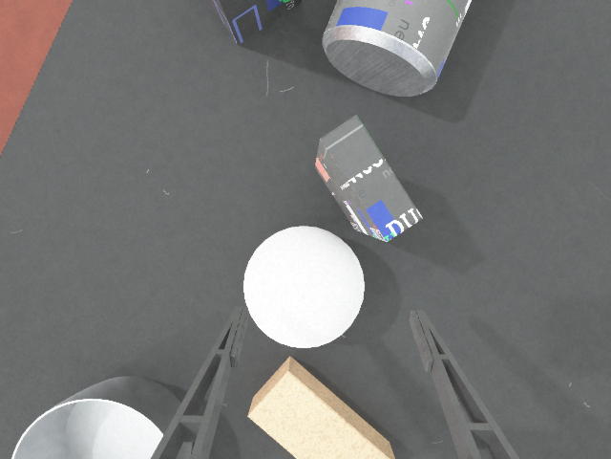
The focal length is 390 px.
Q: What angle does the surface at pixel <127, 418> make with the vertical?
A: 90 degrees
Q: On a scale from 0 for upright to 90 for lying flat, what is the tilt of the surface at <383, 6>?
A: 76 degrees
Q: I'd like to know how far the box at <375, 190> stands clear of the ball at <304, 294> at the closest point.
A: 1.1 centimeters
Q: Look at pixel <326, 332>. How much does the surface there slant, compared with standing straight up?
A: 47 degrees
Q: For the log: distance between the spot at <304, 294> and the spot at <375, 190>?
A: 6.4 centimeters
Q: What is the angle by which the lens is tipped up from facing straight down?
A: 3 degrees
